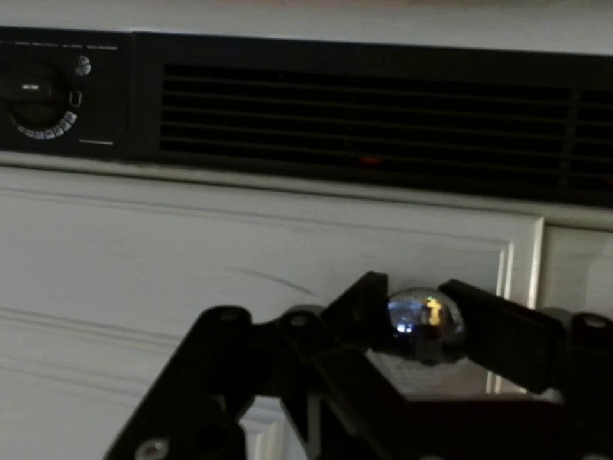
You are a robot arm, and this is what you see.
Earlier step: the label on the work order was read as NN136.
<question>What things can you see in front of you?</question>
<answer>I can see a black panel with a dial and a slatted vent, white panelled fronts below it, a shiny round knob, and my black gripper.</answer>
<question>the grille at <357, 106> further from lens than the knob at <424, 326>
Answer yes or no.</question>
<answer>Yes.</answer>
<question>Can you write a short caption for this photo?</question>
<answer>A black robot gripper closes in on a shiny round knob on a white panelled front, beneath a dark vent.</answer>
<question>What depth does the camera see the cabinet door at <133, 255> at?</question>
<answer>201 mm.</answer>
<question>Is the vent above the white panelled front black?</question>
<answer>Yes, the vent is black.</answer>
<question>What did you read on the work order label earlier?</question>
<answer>The work order label read NN136.</answer>
